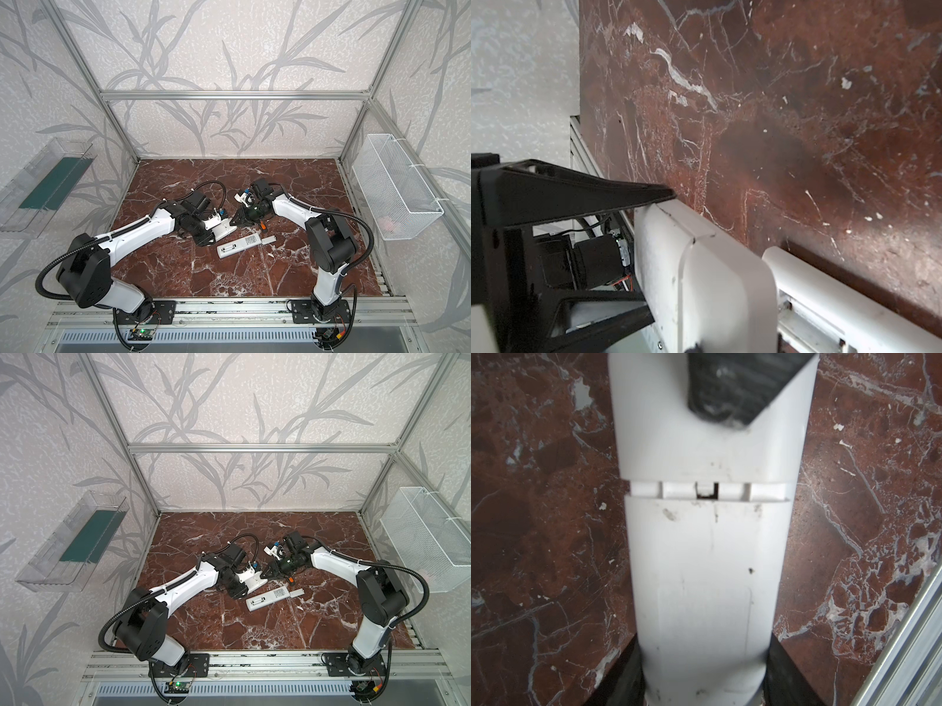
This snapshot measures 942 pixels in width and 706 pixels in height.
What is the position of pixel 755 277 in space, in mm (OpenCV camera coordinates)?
(12, 24, 81)

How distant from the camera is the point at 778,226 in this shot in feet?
0.714

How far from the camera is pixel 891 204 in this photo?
0.492 ft

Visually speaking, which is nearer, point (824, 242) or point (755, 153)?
point (824, 242)

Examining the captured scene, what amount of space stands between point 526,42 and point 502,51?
37 mm

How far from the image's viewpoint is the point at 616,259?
456 millimetres

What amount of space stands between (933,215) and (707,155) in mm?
177

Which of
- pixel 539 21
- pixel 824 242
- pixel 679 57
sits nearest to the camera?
pixel 824 242

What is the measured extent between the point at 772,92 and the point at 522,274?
0.557ft

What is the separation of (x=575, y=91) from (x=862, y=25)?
0.608m

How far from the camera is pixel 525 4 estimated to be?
0.544 metres

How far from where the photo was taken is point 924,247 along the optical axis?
0.139 metres

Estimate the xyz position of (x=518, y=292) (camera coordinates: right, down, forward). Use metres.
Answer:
(-0.096, 0.056, 0.176)

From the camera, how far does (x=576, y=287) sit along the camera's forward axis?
0.423 m

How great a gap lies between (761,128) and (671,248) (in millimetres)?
123

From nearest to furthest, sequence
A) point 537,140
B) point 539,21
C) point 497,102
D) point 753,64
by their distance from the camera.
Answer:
point 753,64
point 539,21
point 497,102
point 537,140

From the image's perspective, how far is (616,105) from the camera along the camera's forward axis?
17.55 inches

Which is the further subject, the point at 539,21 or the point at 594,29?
the point at 539,21

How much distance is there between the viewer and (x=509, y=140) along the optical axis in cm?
65.0

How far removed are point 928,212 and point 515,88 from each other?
656 mm

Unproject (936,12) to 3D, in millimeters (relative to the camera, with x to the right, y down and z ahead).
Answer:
(92, -61, 124)

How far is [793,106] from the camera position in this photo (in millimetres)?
192

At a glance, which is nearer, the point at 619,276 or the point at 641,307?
the point at 641,307
